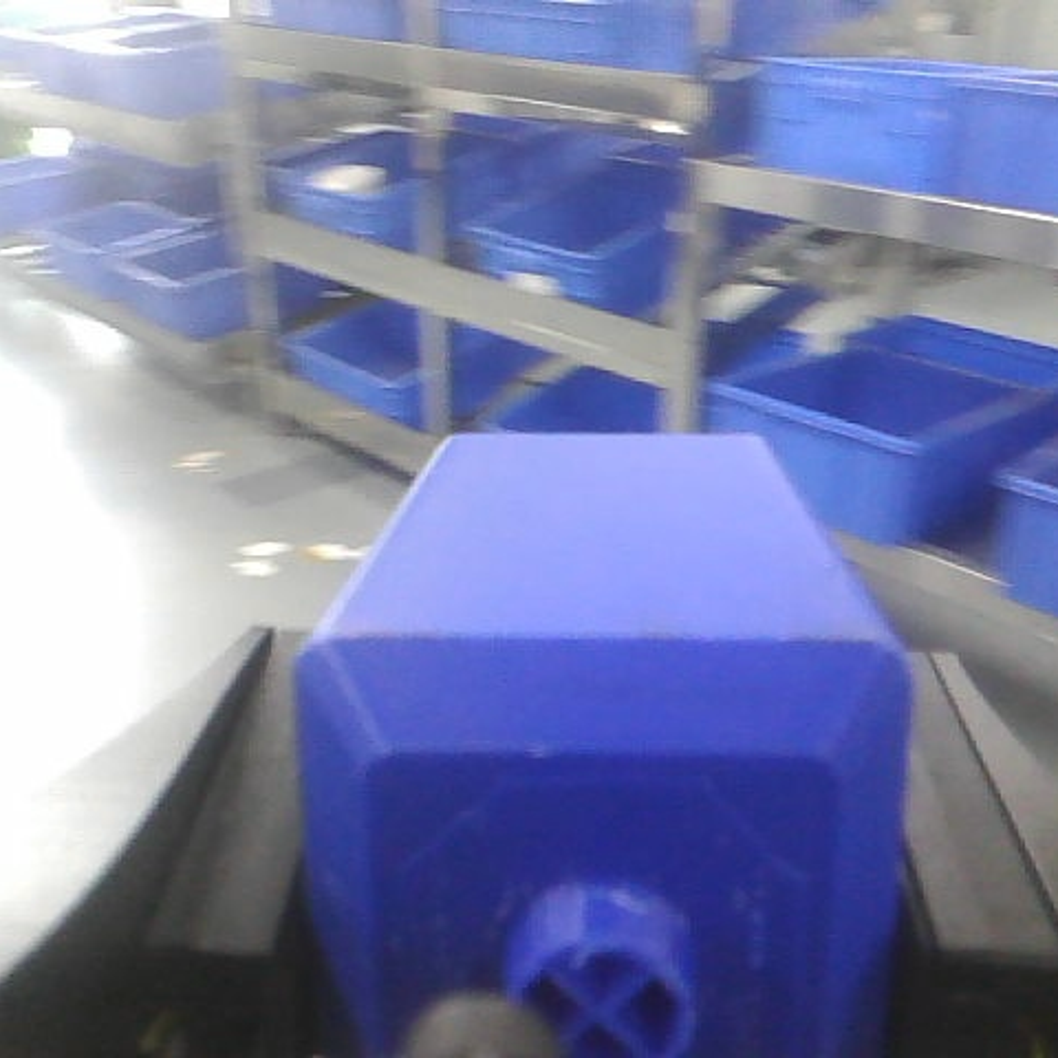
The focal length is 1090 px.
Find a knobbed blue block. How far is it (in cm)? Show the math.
Location: (596, 748)
Edges: (300, 746), (907, 746)
Size in the image = 907 - 300 = 607 px
Physical size ≈ 4.3 cm
Depth = focal length × physical size / size in the image = 1090 × 4.3 / 607 = 7.7 cm
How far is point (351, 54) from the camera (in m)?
2.071
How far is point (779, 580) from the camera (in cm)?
8.6
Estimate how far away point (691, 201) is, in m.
1.609
